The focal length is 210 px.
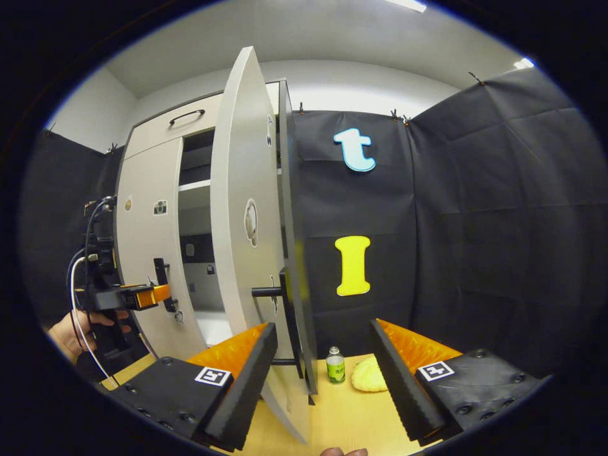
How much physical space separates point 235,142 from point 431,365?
0.186m

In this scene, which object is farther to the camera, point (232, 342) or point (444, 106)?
point (444, 106)

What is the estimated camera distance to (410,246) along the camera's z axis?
779 millimetres

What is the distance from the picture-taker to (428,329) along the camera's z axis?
67.4 cm

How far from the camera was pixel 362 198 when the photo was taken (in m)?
0.763

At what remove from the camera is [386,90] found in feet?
2.812

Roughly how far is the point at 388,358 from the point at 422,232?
2.773ft

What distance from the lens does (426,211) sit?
2.471ft

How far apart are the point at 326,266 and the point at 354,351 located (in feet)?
1.547

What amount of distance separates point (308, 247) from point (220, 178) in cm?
63.8

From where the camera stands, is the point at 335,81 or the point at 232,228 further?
the point at 335,81

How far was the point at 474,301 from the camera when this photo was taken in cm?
48.2

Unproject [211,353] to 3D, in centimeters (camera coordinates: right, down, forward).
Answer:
(-5.3, 7.8, 8.4)

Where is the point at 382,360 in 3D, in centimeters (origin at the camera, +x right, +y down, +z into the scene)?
(4.4, 8.6, 8.7)

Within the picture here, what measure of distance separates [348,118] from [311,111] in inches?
6.64

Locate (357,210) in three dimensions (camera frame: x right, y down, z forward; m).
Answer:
(0.205, -0.077, 0.760)

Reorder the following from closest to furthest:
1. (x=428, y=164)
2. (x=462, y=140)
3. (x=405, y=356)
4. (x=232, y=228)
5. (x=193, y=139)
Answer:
(x=405, y=356) < (x=232, y=228) < (x=193, y=139) < (x=462, y=140) < (x=428, y=164)

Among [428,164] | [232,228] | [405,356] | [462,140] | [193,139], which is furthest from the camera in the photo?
[428,164]

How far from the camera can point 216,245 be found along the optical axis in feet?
0.370

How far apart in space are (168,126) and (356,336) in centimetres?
101.7

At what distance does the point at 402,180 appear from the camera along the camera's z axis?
0.784 m

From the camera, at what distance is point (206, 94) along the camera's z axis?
316mm

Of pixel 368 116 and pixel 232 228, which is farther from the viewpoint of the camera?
pixel 368 116
